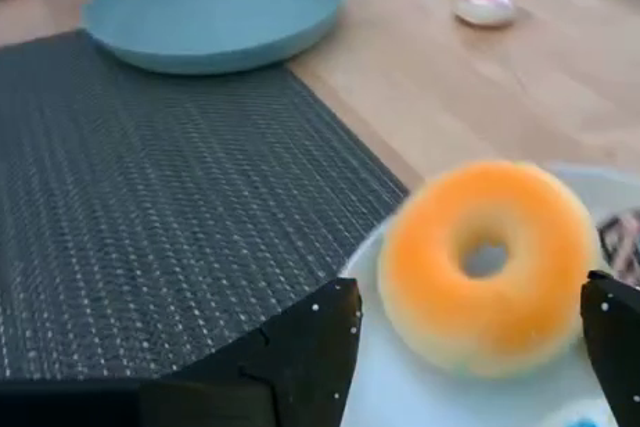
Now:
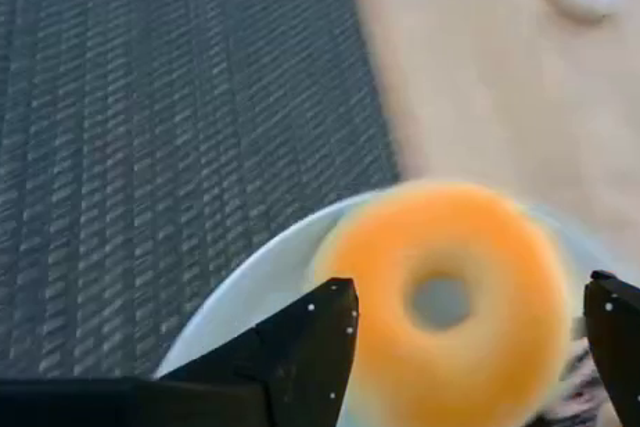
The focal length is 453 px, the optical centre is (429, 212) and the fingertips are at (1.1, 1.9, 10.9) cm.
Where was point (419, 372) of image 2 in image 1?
[480, 308]
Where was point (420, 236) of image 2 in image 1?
[456, 211]
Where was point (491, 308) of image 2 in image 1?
[526, 249]
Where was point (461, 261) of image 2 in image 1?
[496, 220]
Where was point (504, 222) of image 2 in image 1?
[521, 179]
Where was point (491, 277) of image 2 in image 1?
[522, 225]
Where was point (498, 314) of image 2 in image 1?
[532, 251]
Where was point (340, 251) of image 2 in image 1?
[396, 243]
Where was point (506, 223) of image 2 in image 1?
[523, 180]
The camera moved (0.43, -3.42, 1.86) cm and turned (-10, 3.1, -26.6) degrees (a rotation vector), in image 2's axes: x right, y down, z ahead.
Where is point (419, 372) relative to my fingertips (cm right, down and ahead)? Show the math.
Match in image 1: (480, 308)
Lens distortion: small
With the camera's turn undone = (480, 308) rotated by (10, -3.1, 26.6) degrees = (426, 237)
Parallax in y = 237 - 372 = -135 px
Pixels from centre = 237 - 212 = 25 px
Depth = (focal length · move down - pixels from centre · move ahead) / parallax = (453 · (-3.42) - 25 · 1.86) / (-135) = (-1549.26 - 46.5) / (-135) = -1595.76 / (-135) = 11.8 cm
Right of the camera = (x - centre x) · depth / focal length = (419 - 429) · 11.8 / 453 = -0.3 cm
Down from the camera = (y - centre y) · depth / focal length = (372 - 212) · 11.8 / 453 = 4.2 cm
From the fingertips = (right, down, depth) - fingertips = (-0.3, 4.2, 11.8) - (1.1, 1.9, 10.9) = (-1.4, 2.3, 0.9) cm
Would the fingertips close on that exact spot? no
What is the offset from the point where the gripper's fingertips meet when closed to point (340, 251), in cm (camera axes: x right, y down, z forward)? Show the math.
Match in image 1: (396, 243)
Lens distortion: small
With the camera's turn undone = (396, 243) rotated by (10, -3.1, 26.6) degrees = (379, 142)
Parallax in y = 142 - 251 = -109 px
Pixels from centre = 142 - 212 = -70 px
Depth = (focal length · move down - pixels from centre · move ahead) / parallax = (453 · (-3.42) - (-70) · 1.86) / (-109) = (-1549.26 - (-130.2)) / (-109) = -1419.06 / (-109) = 13.0 cm
Right of the camera = (x - centre x) · depth / focal length = (340 - 429) · 13.0 / 453 = -2.6 cm
Down from the camera = (y - centre y) · depth / focal length = (251 - 212) · 13.0 / 453 = 1.1 cm
From the fingertips = (right, down, depth) - fingertips = (-2.6, 1.1, 13.0) - (1.1, 1.9, 10.9) = (-3.7, -0.8, 2.1) cm
Would the fingertips close on that exact spot? no
